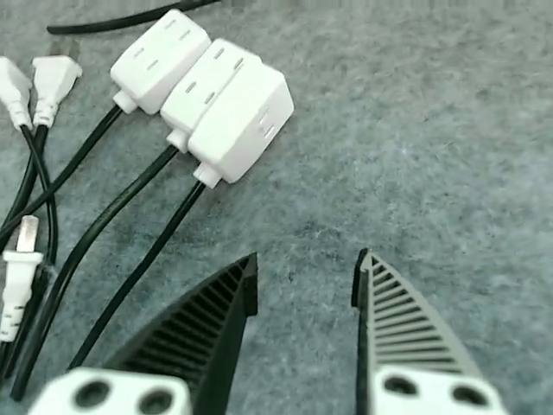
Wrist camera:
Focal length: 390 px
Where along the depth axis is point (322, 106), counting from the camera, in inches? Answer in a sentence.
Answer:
Point (322, 106) is at a depth of 7.5 in.
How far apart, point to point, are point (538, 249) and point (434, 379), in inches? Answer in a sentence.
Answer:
The distance of point (538, 249) from point (434, 379) is about 4.3 in.
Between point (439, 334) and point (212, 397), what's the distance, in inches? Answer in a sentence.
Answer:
Measured in 3D, the distance from point (439, 334) to point (212, 397) is 2.1 in.
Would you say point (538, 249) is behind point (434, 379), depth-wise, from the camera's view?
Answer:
Yes
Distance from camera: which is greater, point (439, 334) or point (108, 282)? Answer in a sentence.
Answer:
Given point (439, 334) and point (108, 282), the farther one from the lens is point (108, 282).
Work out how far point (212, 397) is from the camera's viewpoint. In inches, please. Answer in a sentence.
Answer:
The camera sees point (212, 397) at a depth of 3.5 in.
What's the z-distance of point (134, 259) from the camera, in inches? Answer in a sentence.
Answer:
Looking through the camera, point (134, 259) is about 6.8 in away.
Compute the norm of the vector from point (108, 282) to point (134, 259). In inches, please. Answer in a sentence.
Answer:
Taking depth into account, point (108, 282) and point (134, 259) are 0.6 in apart.
